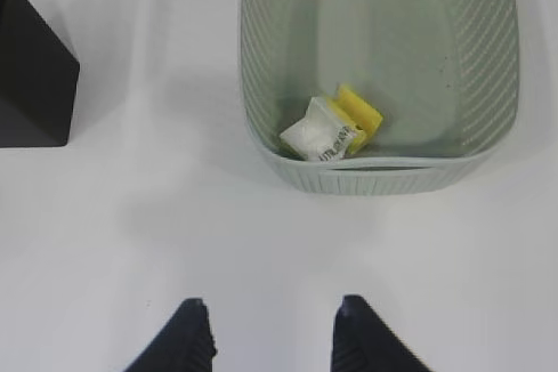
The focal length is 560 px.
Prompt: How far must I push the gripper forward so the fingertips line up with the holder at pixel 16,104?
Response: 25.4 centimetres

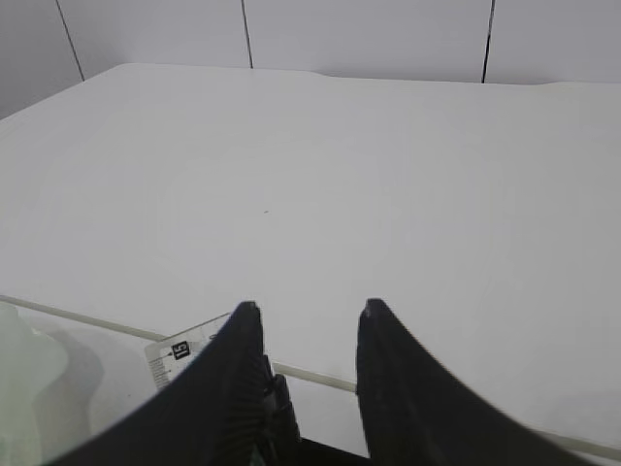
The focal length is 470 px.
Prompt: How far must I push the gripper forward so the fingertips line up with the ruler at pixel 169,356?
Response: 2.5 centimetres

